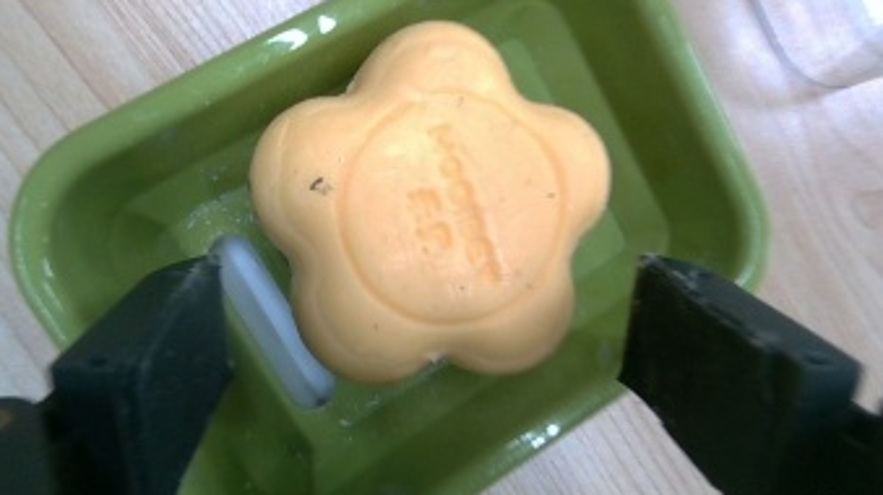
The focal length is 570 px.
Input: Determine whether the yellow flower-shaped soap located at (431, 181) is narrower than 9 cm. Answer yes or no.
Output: Yes.
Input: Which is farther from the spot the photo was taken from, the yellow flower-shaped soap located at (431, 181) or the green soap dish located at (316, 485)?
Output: The green soap dish.
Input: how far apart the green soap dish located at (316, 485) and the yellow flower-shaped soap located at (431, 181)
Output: About 7.9 cm.
